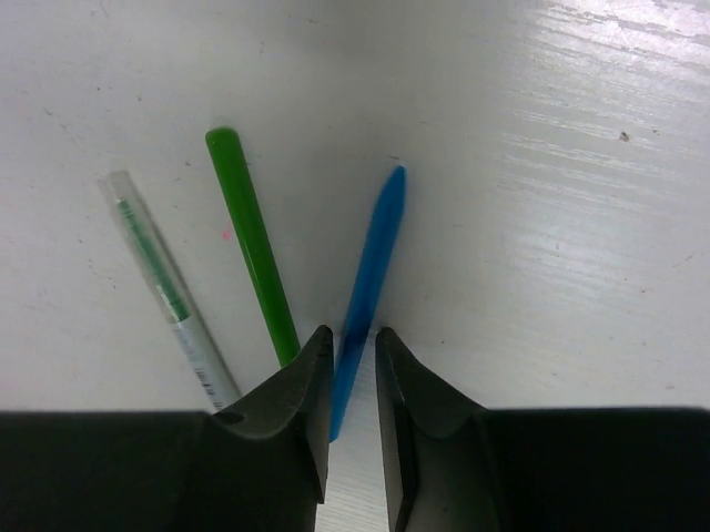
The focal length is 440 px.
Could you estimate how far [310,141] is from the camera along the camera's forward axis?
0.117 m

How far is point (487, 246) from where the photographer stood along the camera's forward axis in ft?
0.404

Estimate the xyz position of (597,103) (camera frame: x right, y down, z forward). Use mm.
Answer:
(55, -38, 100)

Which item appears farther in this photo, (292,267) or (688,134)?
(292,267)

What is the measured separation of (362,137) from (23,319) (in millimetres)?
165

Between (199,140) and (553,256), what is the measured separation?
0.105 m

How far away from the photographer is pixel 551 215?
0.378 ft

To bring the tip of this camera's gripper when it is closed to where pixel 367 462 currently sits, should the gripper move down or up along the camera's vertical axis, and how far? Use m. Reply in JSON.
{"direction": "down", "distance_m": 0.059}

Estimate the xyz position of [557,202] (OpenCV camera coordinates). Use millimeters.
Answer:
(51, -17, 113)

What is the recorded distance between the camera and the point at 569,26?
0.093 metres

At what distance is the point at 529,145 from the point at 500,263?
0.034m

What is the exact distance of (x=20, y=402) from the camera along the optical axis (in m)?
0.213

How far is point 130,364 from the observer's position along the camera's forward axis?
181 millimetres

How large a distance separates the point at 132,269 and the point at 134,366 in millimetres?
51

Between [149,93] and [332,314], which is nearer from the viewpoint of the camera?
[149,93]

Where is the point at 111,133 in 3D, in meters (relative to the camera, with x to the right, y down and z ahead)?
(-0.073, -0.040, 0.127)

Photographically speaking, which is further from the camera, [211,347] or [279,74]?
[211,347]

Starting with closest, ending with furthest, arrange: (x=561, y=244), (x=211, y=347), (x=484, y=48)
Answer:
(x=484, y=48), (x=561, y=244), (x=211, y=347)

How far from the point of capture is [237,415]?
76 millimetres

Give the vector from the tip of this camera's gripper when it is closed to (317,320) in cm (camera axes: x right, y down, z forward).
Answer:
(-1.3, -0.6, 0.1)

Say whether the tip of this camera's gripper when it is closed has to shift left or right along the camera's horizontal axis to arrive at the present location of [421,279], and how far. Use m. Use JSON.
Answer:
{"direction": "right", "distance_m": 0.020}

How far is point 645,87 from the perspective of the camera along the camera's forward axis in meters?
0.096

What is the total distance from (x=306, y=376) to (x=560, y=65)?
90 mm

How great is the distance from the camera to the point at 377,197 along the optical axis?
122mm

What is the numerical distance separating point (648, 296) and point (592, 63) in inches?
2.60

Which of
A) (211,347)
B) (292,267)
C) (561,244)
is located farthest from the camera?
(211,347)

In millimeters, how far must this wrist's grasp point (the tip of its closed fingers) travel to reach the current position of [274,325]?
28
